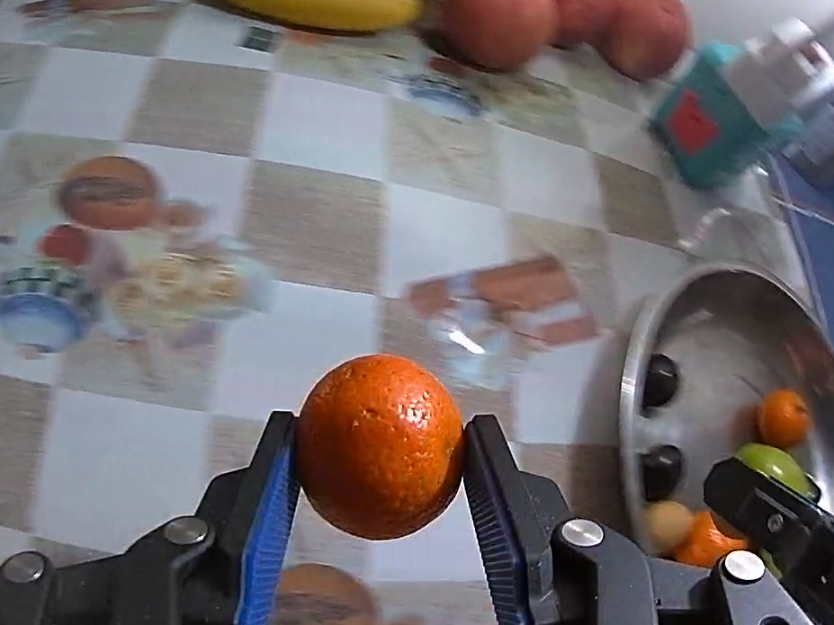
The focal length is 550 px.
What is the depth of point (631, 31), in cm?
35.8
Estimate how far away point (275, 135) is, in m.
0.269
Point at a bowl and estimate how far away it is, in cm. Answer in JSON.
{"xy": [739, 336], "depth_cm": 29.8}
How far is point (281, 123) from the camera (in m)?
0.273
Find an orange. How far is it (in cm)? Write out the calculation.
Pixel: (379, 445)
Edges: (294, 446), (464, 446)
Span in pixels = 464 − 294 = 170 px
Physical span ≈ 3.3 cm
Depth = focal length × physical span / span in pixels = 550 × 3.3 / 170 = 10.7 cm
